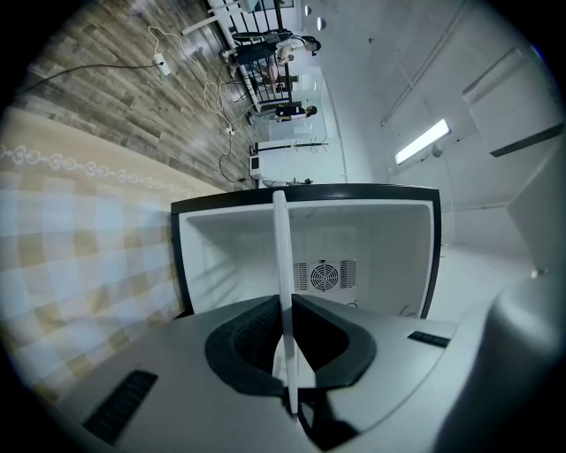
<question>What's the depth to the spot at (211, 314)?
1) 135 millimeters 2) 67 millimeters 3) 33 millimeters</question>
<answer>2)</answer>
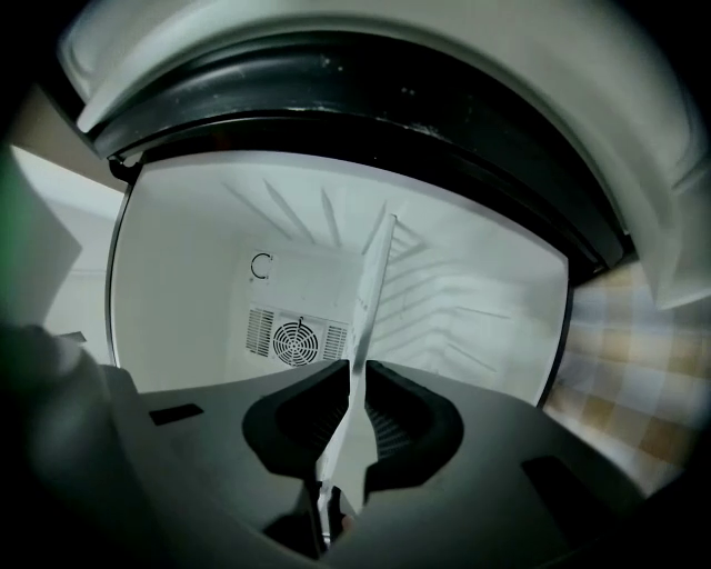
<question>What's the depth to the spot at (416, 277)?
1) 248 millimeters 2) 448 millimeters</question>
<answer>1)</answer>
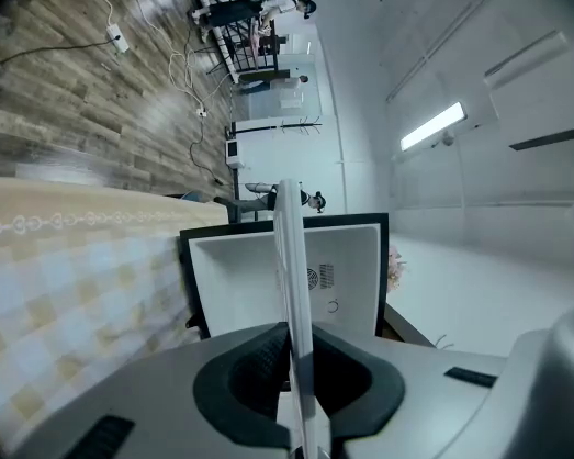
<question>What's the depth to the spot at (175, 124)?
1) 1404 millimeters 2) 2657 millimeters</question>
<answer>1)</answer>
